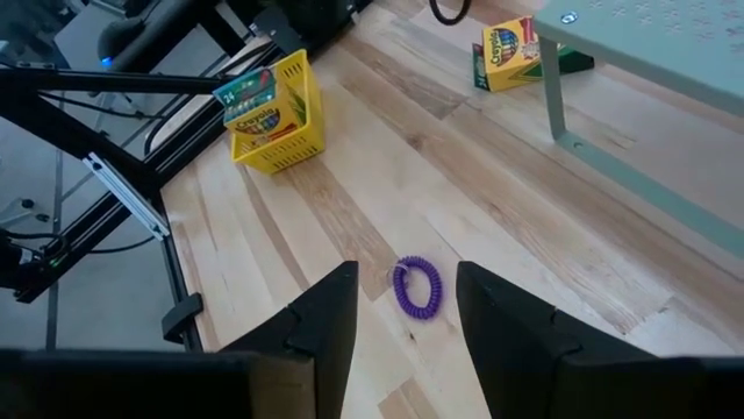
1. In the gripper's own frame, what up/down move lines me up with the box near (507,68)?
2.3 inches up
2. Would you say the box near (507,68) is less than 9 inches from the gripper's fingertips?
no
